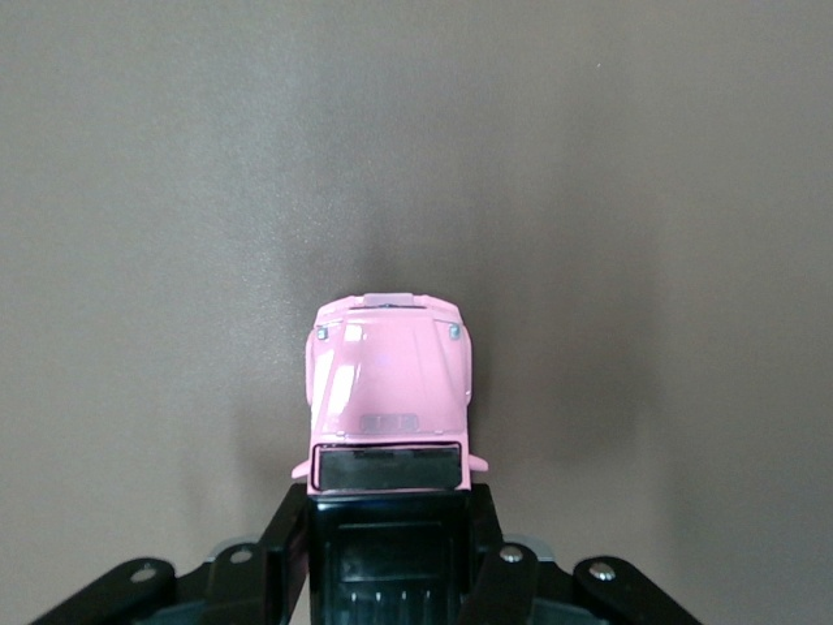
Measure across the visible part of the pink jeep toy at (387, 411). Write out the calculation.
Real size ≈ 5.7 cm
Edge pixels: (383, 295), (390, 490)
Size in the image = √((390 - 383)² + (490 - 295)²) = 195 px
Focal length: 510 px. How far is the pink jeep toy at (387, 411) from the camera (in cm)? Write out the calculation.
Depth = focal length · real size / size in the image = 510 · 5.7 / 195 = 14.9 cm
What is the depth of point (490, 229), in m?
0.176
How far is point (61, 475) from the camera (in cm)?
17.2
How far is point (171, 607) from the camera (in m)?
0.105
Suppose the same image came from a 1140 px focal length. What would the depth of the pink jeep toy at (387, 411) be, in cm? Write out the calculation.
Depth = focal length · real size / size in the image = 1140 · 5.7 / 195 = 33.3 cm
